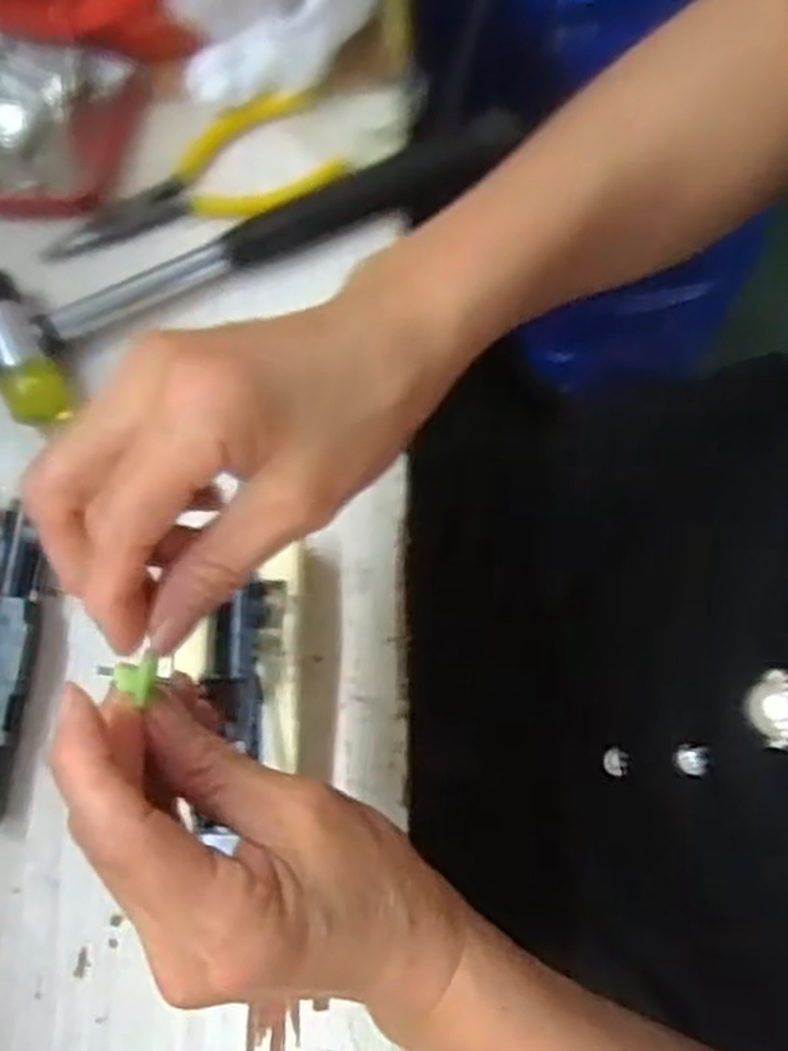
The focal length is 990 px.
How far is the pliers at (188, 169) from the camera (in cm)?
41.3
